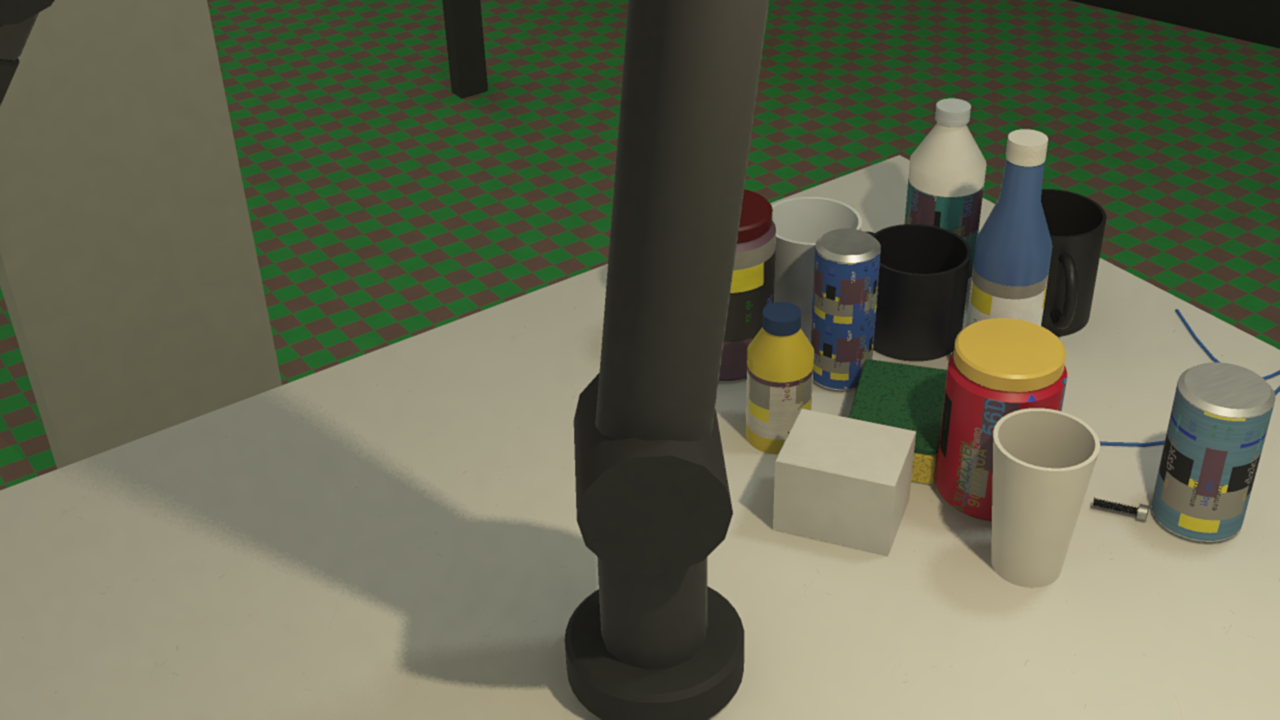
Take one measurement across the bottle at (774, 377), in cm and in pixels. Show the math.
True span ≈ 5.1 cm
Edges: (747, 377), (812, 379)
Apparent span = sqrt((812 - 747)^2 + (379 - 377)^2) = 65 px
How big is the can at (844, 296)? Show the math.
True span ≈ 13.9 cm
Edges: (839, 390), (849, 228)
Apparent span = sqrt((849 - 839)^2 + (390 - 228)^2) = 162 px
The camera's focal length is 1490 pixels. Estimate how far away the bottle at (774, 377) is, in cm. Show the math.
Depth = focal length * true span / apparent span = 1490 * 5.1 / 65 = 116.9 cm
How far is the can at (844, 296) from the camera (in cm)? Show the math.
Depth = focal length * true span / apparent span = 1490 * 13.9 / 162 = 127.8 cm
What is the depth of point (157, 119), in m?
2.03
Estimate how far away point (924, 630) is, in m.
1.04
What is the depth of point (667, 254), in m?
0.80
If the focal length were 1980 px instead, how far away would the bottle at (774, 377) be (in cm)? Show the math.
Depth = focal length * true span / apparent span = 1980 * 5.1 / 65 = 155.4 cm
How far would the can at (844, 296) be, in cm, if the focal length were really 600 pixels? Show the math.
Depth = focal length * true span / apparent span = 600 * 13.9 / 162 = 51.5 cm
